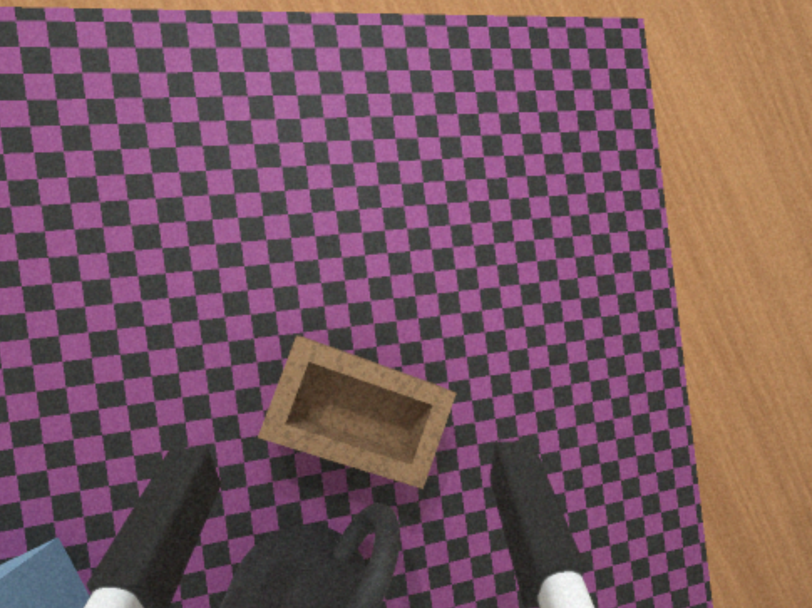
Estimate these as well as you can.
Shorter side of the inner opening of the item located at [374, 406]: 0.029 meters
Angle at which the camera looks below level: 79 degrees
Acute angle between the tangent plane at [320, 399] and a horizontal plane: 0 degrees
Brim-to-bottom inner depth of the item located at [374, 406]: 0.024 meters
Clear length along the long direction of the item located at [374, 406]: 0.060 meters
